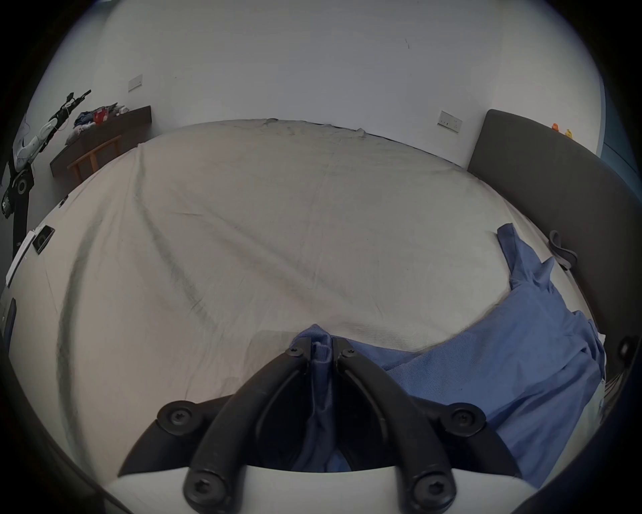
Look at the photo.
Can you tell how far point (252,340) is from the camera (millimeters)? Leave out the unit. 106
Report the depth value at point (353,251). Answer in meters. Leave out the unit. 0.177
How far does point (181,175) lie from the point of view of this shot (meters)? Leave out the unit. 0.260
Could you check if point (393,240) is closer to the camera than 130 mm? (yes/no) No.
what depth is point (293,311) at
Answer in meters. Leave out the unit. 0.124
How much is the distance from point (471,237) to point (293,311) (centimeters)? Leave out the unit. 29.5
